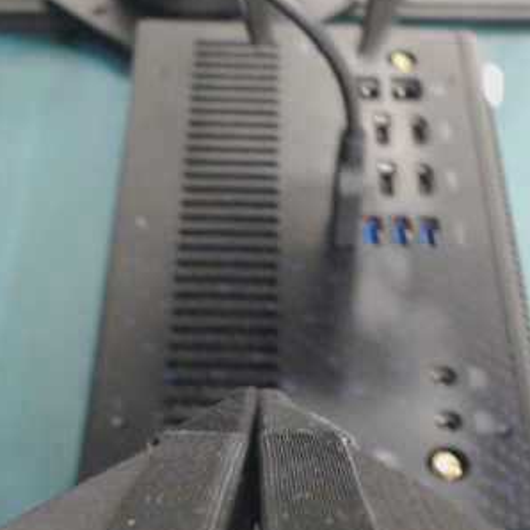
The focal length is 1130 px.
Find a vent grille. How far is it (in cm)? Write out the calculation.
Location: (224, 280)
Endpoints: (179, 231), (278, 237)
Span in the image = sqrt((278 - 179)**2 + (237 - 231)**2) = 99 px
Physical span ~ 3.0 cm
Depth = focal length * physical span / span in the image = 1130 * 3.0 / 99 = 34.2 cm
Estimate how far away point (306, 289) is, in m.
0.32
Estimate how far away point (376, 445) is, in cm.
28.9
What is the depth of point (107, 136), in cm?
66.4
